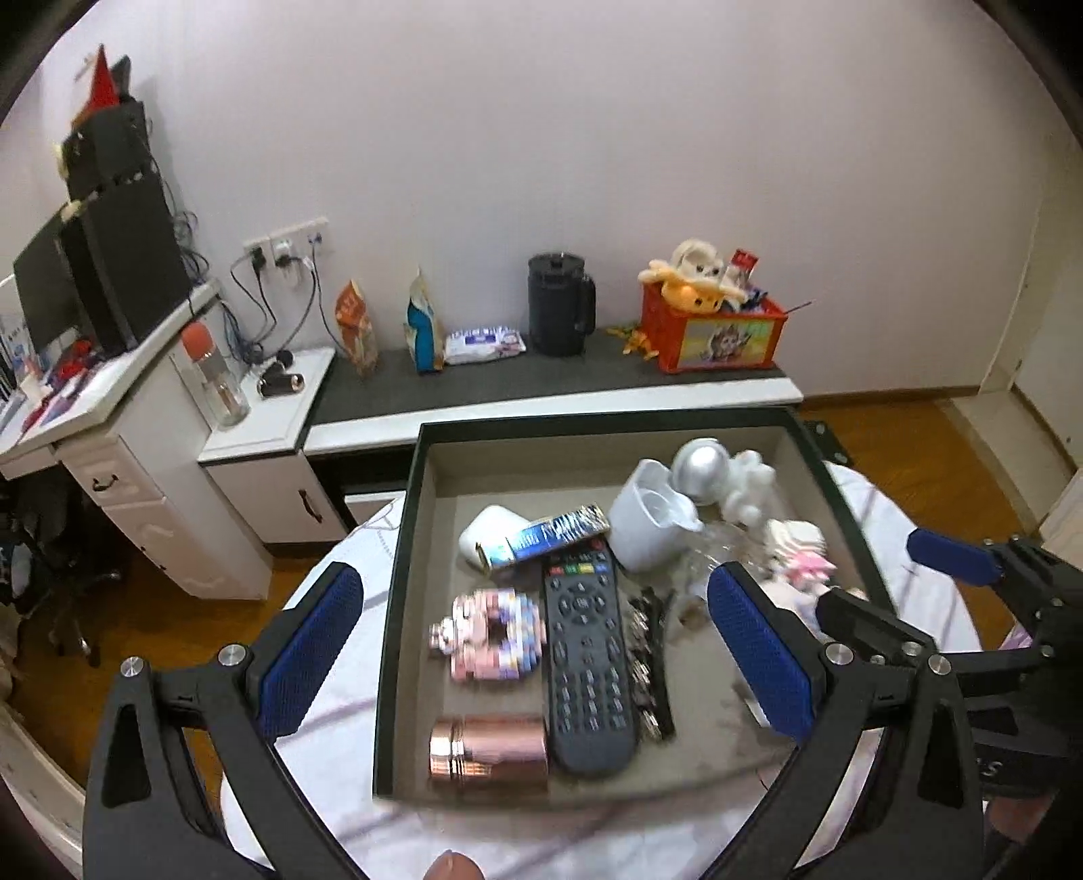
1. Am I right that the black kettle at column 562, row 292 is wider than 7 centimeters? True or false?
True
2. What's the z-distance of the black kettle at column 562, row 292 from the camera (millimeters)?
Around 867 millimeters
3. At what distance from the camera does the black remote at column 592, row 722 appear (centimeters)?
Around 17.2 centimeters
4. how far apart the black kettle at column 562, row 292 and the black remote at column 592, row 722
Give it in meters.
Around 0.840 meters
